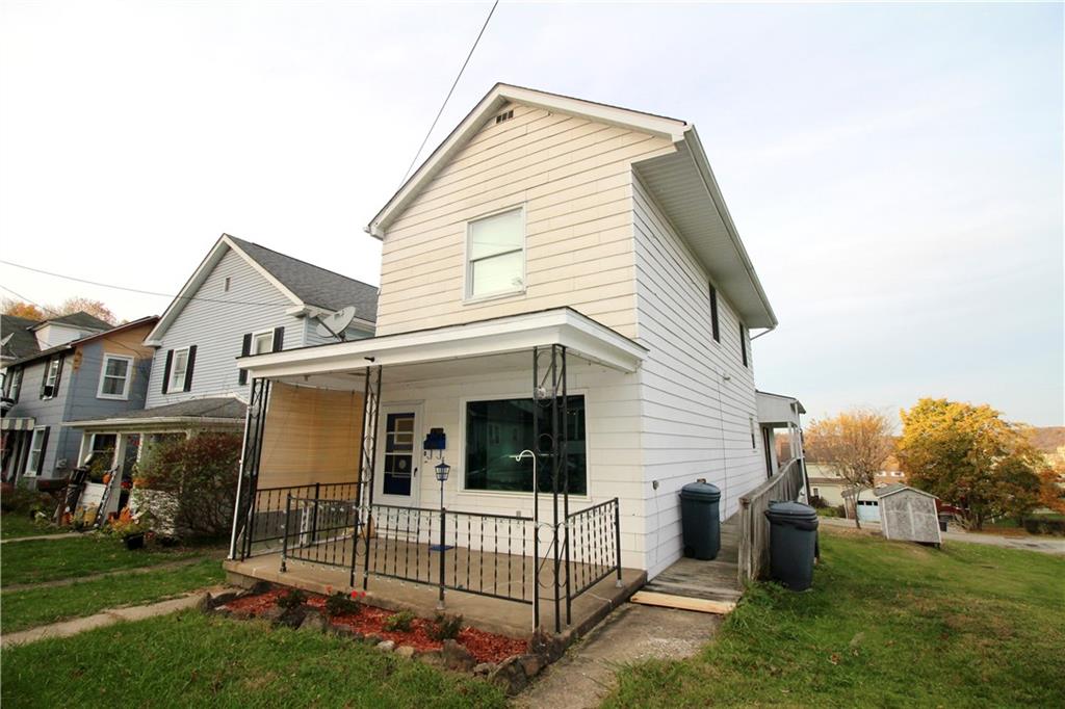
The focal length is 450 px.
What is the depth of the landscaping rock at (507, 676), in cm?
336.1
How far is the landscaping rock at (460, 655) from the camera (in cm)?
361.3
